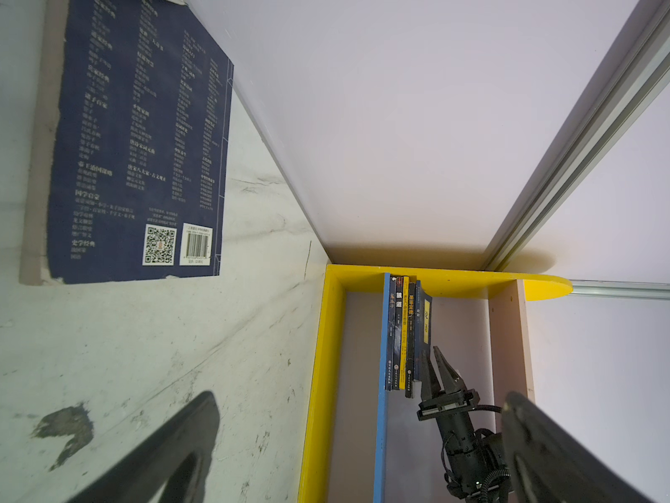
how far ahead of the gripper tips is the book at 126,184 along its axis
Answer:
Looks like 10.9 cm.
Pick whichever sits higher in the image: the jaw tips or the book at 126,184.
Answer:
In the image, the book at 126,184 appears higher than the jaw tips.
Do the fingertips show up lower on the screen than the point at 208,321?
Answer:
Yes.
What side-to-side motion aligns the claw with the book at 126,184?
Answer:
14.1 cm left, roughly.
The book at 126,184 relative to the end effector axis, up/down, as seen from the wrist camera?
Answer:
Offset is 4.3 cm up.
